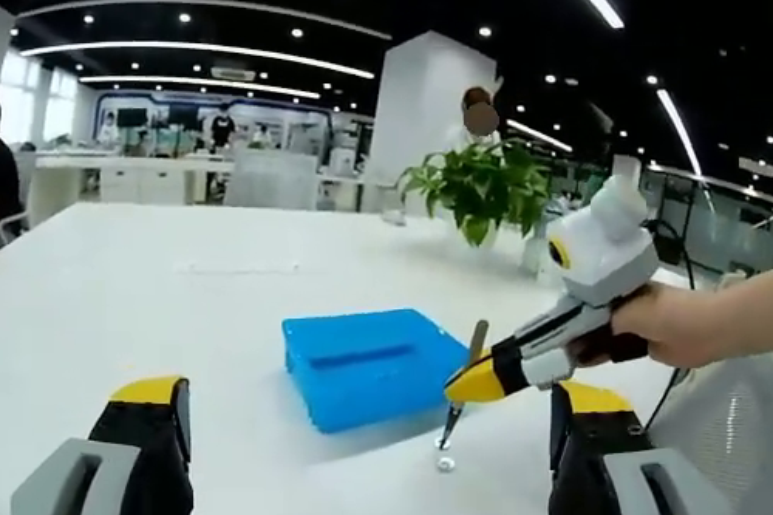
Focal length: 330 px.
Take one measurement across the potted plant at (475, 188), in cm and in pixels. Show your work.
Physical span ≈ 22.7 cm
Endpoints: (460, 147), (492, 233)
Span in the image = √((492 - 460)² + (233 - 147)²) = 92 px
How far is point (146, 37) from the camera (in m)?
3.142
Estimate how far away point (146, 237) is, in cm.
61.8
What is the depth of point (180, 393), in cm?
8.2
